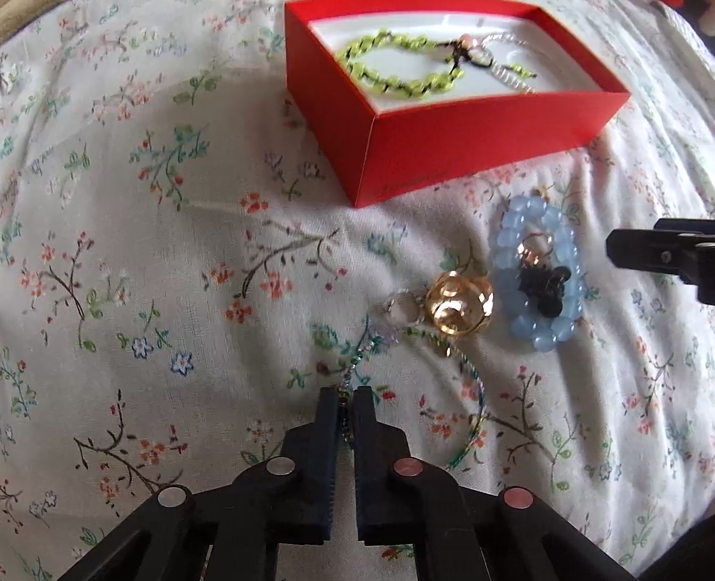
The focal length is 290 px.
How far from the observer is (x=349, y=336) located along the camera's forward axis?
0.440 ft

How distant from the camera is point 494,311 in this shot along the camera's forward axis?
0.484ft

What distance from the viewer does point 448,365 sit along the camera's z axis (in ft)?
0.454

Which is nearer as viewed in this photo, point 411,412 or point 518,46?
point 411,412

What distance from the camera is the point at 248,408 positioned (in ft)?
0.396

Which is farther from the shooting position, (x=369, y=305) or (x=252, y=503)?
(x=369, y=305)

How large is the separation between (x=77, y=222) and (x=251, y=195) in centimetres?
10.0

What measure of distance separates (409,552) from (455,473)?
38 millimetres

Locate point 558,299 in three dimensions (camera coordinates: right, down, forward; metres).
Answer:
(0.092, 0.003, 0.141)

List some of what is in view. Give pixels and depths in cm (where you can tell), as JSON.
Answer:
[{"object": "gold ring", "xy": [459, 303]}, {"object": "green bead bracelet", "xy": [392, 73]}, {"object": "thin seed-bead bracelet", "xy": [468, 385]}, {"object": "blue bead bracelet", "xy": [537, 272]}, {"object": "red box", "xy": [472, 140], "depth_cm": 13.4}]

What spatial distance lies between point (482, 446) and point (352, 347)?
69 mm

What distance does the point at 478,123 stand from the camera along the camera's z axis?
0.404 ft

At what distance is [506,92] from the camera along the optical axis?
0.145 meters

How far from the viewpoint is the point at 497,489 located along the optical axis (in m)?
0.121

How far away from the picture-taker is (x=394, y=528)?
0.202 ft

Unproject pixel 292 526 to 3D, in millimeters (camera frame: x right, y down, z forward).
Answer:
(-14, 50, 60)

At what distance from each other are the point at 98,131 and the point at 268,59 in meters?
0.113

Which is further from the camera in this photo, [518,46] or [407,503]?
[518,46]
